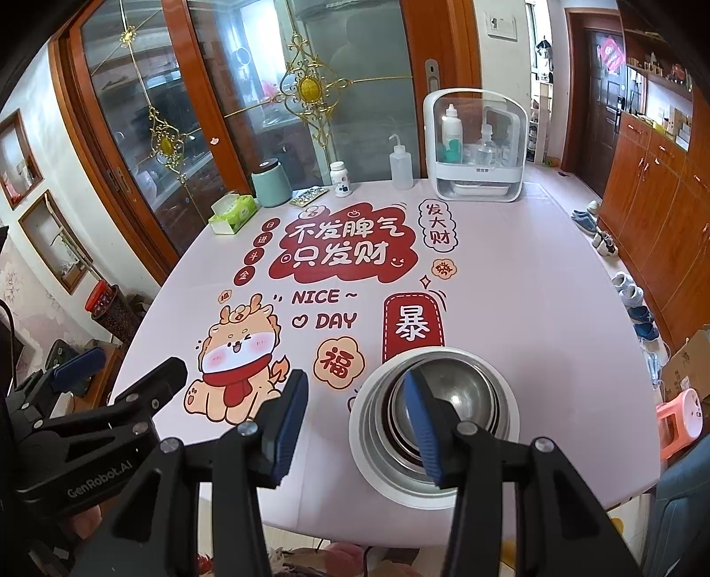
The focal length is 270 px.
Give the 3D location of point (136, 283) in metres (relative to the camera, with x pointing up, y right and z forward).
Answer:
(0.142, -1.402, 1.309)

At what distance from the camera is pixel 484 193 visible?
0.616 meters

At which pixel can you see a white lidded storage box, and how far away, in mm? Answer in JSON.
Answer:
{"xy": [477, 145], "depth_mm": 546}

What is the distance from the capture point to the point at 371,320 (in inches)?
18.10

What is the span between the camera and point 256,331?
1.592ft

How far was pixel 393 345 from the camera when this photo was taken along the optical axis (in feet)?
1.384

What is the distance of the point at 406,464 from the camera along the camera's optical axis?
0.814ft

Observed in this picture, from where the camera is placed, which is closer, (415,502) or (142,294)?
(415,502)

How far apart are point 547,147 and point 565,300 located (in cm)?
315.2

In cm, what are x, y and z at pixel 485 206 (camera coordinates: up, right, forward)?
(26.3, 34.1, 62.5)

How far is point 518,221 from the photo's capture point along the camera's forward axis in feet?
1.868

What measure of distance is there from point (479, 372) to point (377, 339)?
19.1 centimetres

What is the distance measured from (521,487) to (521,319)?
16.28 inches

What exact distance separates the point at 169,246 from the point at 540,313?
1.560 m

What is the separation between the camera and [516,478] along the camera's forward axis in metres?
0.065

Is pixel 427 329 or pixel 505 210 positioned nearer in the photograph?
pixel 427 329

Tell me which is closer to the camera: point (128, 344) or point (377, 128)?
point (377, 128)

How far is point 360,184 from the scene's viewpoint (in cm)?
79.3

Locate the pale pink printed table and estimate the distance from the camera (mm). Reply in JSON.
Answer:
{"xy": [510, 275], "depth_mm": 467}
